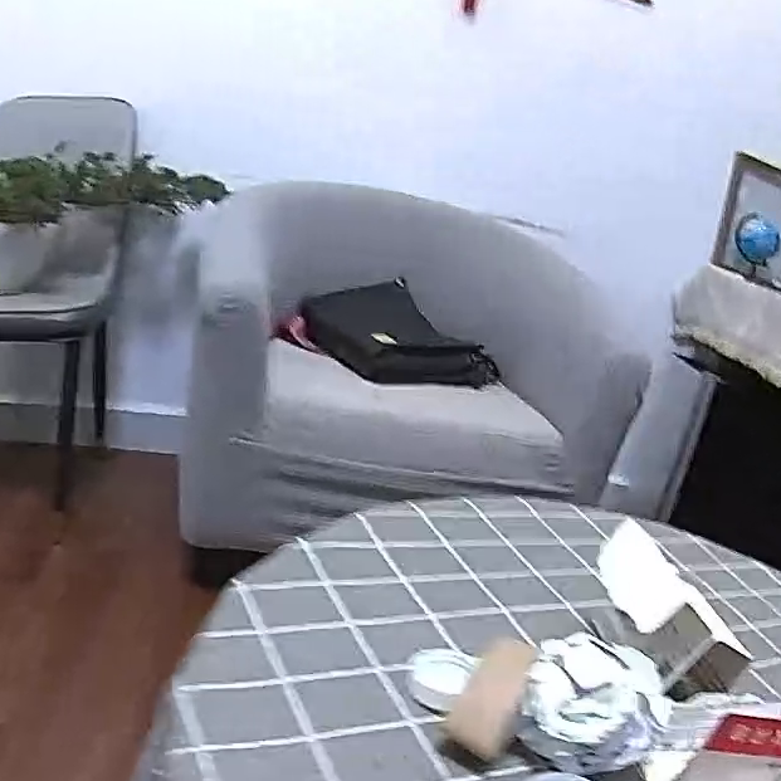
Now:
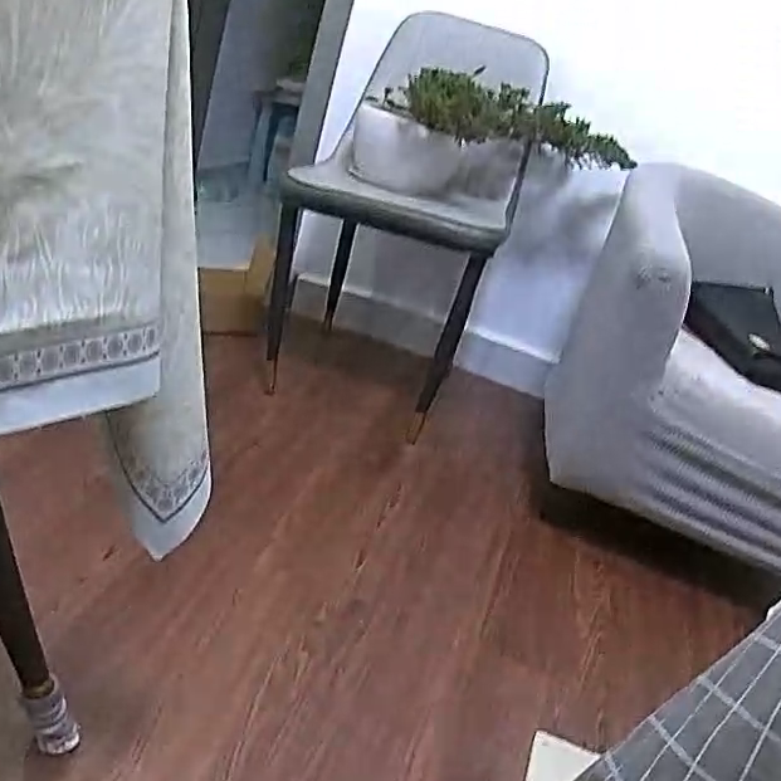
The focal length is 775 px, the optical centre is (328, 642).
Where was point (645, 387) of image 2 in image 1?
[247, 426]
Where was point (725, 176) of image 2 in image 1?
[334, 179]
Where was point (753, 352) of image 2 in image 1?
[377, 352]
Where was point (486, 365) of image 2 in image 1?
[135, 438]
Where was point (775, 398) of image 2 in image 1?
[407, 391]
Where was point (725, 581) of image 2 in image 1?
hidden
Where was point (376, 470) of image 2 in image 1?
[20, 583]
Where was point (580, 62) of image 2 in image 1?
[170, 106]
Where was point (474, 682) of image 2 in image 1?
out of view
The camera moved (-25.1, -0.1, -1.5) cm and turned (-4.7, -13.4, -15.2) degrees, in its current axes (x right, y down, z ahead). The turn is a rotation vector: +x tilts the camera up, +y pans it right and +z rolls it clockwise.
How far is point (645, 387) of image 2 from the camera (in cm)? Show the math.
In image 1: (247, 426)
Lens distortion: too large to triangulate
Estimated depth ≈ 106.2 cm
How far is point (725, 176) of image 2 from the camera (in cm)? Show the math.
In image 1: (334, 179)
Lens distortion: too large to triangulate
Estimated depth ≈ 128.7 cm
